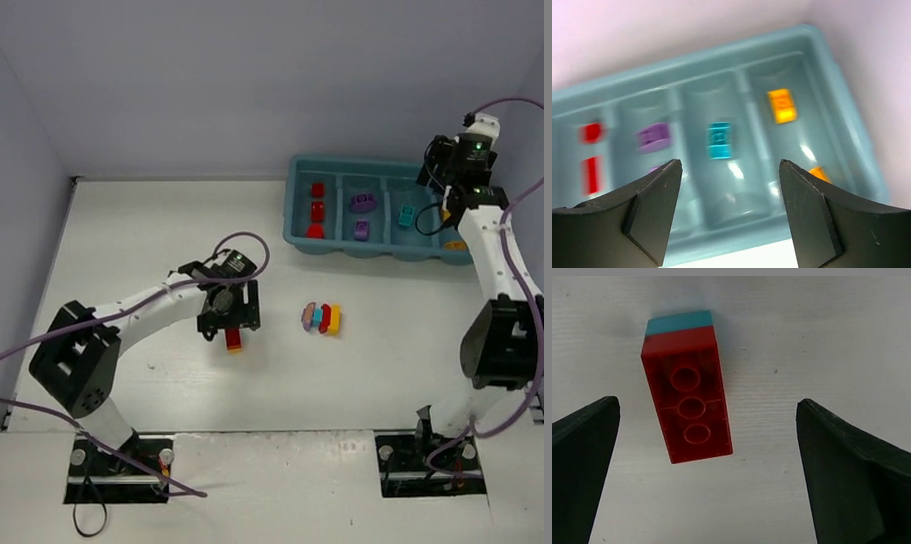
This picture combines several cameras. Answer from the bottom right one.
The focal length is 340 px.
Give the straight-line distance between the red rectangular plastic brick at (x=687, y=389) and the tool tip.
11 millimetres in a straight line.
